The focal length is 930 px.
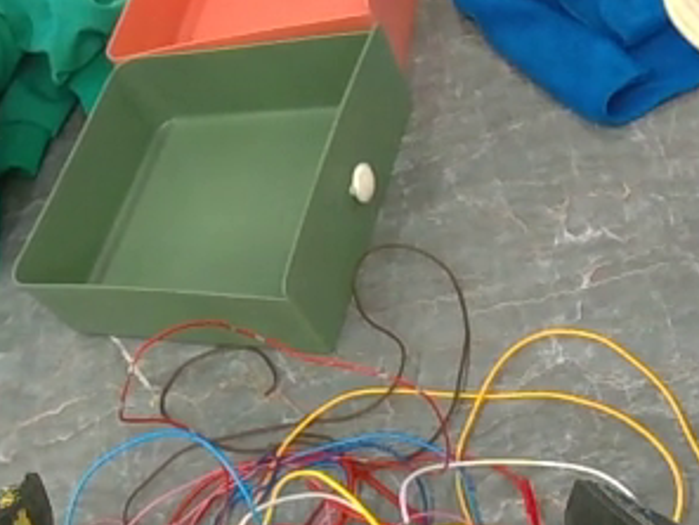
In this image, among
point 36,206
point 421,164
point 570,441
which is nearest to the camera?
point 570,441

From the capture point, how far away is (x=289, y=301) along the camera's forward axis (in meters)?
0.462

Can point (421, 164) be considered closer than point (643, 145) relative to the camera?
No

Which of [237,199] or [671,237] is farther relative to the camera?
[237,199]

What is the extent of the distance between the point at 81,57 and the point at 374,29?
0.247 metres

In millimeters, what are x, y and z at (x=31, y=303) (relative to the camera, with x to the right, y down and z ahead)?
(-216, 28, 621)

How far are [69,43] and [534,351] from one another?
404mm

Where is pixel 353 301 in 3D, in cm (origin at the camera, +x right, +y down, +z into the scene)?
(0.2, 2.3, 52.1)

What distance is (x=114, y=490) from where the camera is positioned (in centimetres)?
50.5

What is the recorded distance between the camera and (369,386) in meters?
0.483

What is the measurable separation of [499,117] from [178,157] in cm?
22.4

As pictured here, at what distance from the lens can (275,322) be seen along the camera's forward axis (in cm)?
48.5

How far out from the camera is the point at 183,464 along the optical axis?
19.59 inches

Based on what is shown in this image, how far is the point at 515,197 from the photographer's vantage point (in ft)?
1.714

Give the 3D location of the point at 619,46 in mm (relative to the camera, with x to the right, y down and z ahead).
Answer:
(152, -120, 545)

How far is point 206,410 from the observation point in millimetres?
514

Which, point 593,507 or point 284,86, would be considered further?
point 284,86

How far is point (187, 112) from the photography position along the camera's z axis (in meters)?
0.660

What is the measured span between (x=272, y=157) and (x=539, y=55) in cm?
17.6

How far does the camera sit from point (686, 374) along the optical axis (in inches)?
16.76

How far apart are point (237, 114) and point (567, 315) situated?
0.287 metres

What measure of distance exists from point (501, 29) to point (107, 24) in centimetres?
28.0

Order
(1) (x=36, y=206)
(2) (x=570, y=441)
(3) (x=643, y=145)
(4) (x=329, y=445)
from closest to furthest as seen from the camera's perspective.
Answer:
(2) (x=570, y=441) < (4) (x=329, y=445) < (3) (x=643, y=145) < (1) (x=36, y=206)
